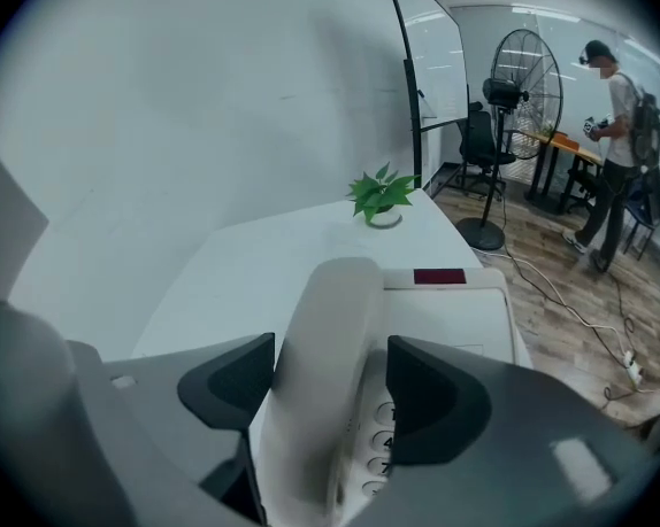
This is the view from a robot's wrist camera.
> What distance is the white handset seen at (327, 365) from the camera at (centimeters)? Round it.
8
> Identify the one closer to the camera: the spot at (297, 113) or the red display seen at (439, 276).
red display seen at (439, 276)
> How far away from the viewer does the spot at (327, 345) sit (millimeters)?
83
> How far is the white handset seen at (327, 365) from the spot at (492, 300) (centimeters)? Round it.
12
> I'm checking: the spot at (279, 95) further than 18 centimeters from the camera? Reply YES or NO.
YES
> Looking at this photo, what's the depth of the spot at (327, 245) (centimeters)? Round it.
29
